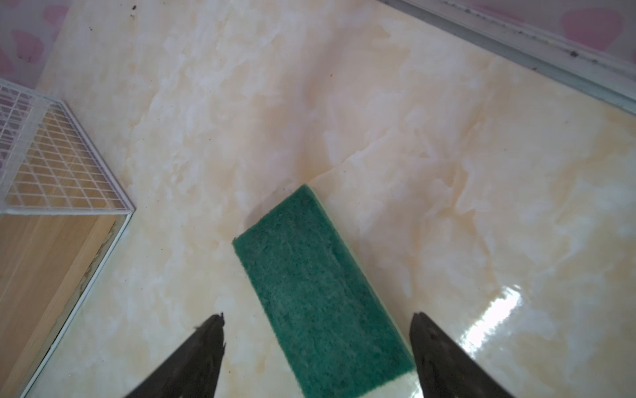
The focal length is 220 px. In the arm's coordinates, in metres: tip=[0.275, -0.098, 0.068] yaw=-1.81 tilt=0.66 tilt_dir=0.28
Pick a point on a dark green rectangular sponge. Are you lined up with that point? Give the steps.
Dark green rectangular sponge: at (341, 342)
Spot straight below the gripper: (339, 296)
Error right in the image ≈ 0.000 m
Error up in the image ≈ -0.025 m
Image right, in the arm's axes = (cos(yaw), sin(yaw)) = (cos(-1.81), sin(-1.81)) = (-0.237, -0.972)
Image up, in the arm's axes = (-sin(yaw), cos(yaw)) = (0.972, -0.237)
Move = error right × image right + error up × image up = 0.000 × (-0.237, -0.972) + (-0.025) × (0.972, -0.237) = (-0.024, 0.006) m
Target = tip + move = (0.275, -0.098) + (-0.024, 0.006) = (0.251, -0.092) m
Distance to move = √((-0.024)² + 0.006²) = 0.025 m
Lined up (within 0.02 m)? 0.025 ≥ 0.02, so no
